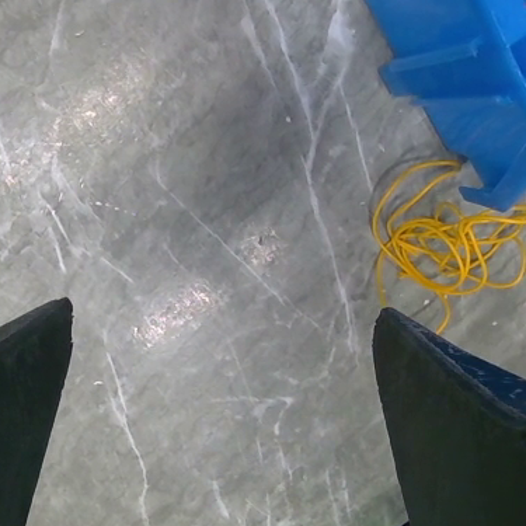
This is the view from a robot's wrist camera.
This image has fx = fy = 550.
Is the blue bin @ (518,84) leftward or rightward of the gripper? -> right
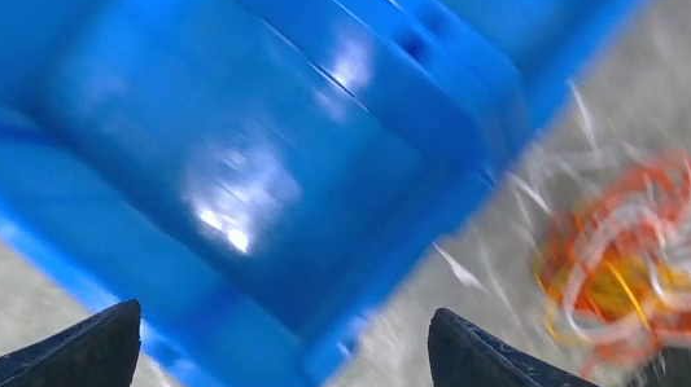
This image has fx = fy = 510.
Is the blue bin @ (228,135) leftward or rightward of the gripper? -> left
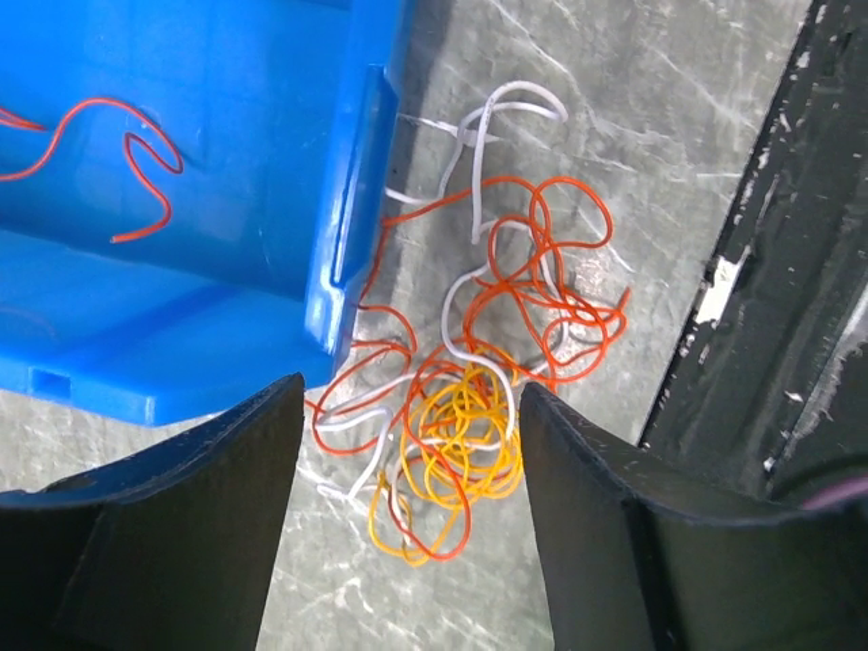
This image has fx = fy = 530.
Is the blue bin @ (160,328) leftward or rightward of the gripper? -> left
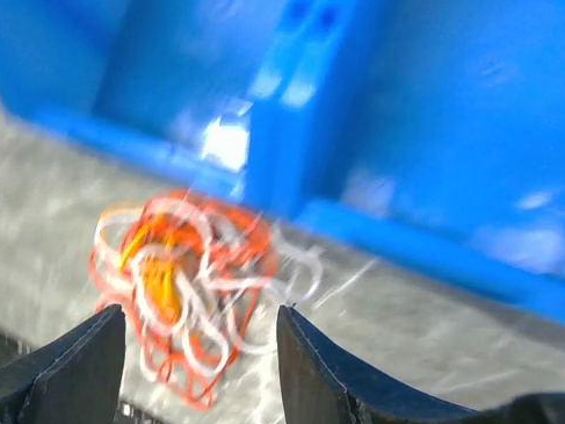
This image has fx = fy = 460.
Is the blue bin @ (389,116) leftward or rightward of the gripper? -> right
